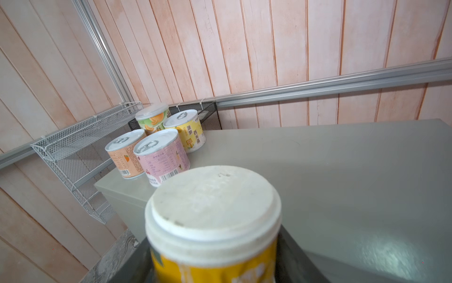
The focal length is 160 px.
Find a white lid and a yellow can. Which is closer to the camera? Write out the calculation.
White lid: pixel (129, 138), depth ≈ 30.9 cm
Yellow can: pixel (212, 211), depth ≈ 6.0 cm
Comparison: 6.0 < 30.9
Closer: yellow can
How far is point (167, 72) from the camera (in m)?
0.580
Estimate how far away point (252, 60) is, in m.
0.443
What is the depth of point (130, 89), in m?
0.701
